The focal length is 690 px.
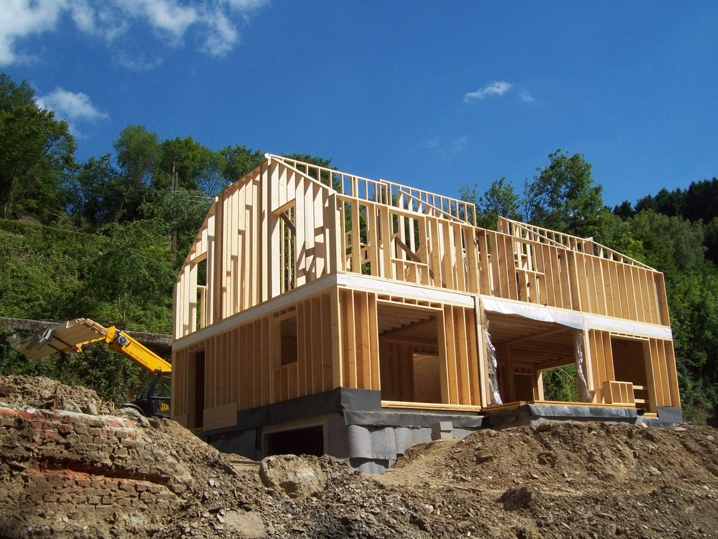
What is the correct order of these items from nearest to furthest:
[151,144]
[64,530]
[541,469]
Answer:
[64,530] → [541,469] → [151,144]

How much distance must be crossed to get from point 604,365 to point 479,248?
4629mm

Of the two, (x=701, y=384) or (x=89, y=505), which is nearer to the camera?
(x=89, y=505)

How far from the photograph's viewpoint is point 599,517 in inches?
360

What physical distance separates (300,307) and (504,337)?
775 cm

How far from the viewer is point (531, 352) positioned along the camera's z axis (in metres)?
21.8

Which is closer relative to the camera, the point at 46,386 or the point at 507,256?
the point at 46,386

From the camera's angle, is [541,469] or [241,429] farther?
[241,429]

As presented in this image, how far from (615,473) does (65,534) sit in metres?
8.35

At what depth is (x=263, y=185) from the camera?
16790 mm

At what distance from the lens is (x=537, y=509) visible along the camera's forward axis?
352 inches

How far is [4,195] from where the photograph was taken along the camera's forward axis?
1594 inches

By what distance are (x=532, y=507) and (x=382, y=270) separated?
7.33m

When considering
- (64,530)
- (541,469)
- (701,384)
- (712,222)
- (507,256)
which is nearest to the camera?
(64,530)

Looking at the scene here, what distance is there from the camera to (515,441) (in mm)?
11551

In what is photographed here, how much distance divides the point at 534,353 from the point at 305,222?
10483 mm

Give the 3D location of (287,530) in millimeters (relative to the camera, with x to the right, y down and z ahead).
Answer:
(-762, 2777, 7322)

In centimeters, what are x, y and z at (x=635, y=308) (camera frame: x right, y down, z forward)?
(774, 110, 1929)

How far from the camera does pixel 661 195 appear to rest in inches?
3140

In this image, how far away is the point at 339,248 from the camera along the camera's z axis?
45.4 feet

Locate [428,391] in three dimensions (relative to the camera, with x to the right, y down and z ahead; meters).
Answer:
(1.91, 3.35, 18.89)

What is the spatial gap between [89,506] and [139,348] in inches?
498

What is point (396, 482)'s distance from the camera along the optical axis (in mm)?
9895
